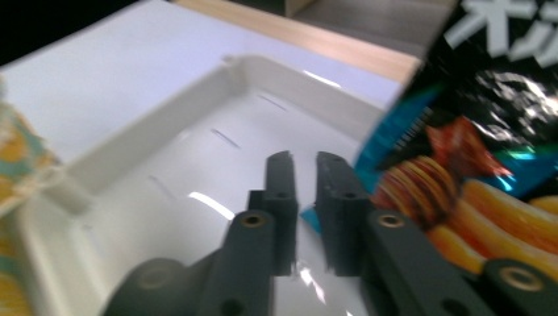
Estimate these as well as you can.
The camera is separated from the chip bag @ (461, 171) by 101 mm.
The distance from point (198, 241) to the chip bag @ (461, 171) is 151 mm.
Of point (263, 163) and point (408, 157), the more distant from the viewpoint is point (263, 163).
The z-distance from the camera to point (198, 241) is 183 mm.
